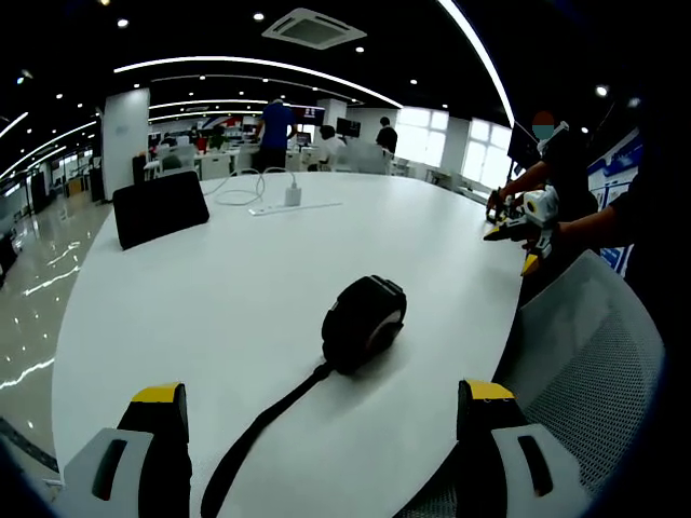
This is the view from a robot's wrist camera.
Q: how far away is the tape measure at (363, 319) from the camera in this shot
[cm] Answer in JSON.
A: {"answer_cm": 18.8}
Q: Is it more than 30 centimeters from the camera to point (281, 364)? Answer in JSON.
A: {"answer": false}
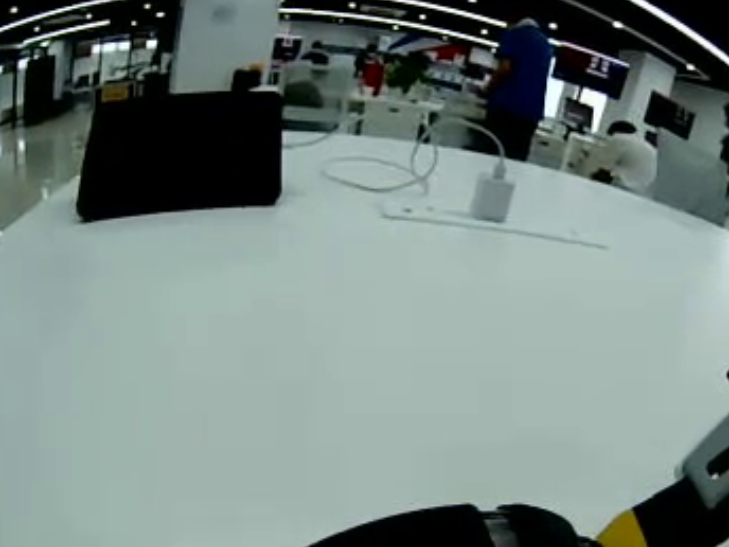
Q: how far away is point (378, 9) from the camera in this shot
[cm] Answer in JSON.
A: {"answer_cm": 583.7}
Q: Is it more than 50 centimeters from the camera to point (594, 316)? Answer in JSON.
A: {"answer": false}
